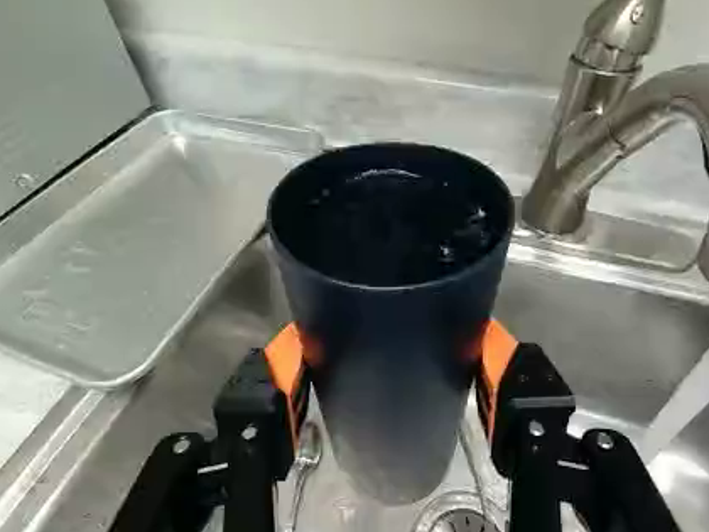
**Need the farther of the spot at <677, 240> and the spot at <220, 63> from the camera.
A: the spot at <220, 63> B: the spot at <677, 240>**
A

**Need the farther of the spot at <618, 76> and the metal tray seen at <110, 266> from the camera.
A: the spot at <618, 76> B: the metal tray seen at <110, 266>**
B

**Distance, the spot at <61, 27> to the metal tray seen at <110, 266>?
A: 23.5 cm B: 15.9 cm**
A

